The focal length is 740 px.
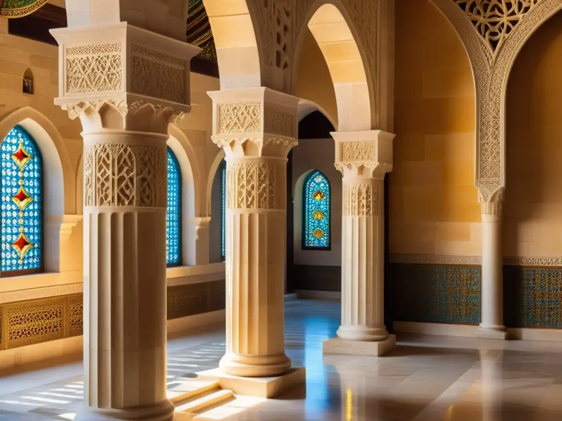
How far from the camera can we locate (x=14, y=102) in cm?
796

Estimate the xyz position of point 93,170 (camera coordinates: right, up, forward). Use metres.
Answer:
(-1.13, 0.24, 4.44)

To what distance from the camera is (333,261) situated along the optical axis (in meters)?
15.8

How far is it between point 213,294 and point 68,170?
3.68 metres

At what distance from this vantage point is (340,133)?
926 cm

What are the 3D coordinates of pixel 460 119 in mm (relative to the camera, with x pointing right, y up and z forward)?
(2493, 1271, 10242)

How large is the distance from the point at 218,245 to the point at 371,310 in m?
3.59

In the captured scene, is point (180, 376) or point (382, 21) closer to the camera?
point (180, 376)

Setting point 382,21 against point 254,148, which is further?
point 382,21

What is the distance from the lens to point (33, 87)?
8219 millimetres

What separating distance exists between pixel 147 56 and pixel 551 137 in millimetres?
6969

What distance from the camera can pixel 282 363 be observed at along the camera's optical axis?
6.85m

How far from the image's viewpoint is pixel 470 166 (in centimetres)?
1020

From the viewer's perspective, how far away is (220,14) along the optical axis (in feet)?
20.4

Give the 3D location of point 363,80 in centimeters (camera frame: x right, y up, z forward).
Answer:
(102, 161, 912)

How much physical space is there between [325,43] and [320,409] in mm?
4423

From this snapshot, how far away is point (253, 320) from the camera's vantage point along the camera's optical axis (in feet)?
21.8

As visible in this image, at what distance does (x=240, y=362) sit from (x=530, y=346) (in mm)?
4596

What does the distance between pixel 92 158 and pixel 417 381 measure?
445cm

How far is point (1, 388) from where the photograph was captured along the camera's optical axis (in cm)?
676

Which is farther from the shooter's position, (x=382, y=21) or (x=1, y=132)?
(x=382, y=21)

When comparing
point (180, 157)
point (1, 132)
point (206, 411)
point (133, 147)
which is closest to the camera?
point (133, 147)

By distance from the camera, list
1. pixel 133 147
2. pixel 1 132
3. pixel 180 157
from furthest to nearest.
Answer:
pixel 180 157 > pixel 1 132 > pixel 133 147
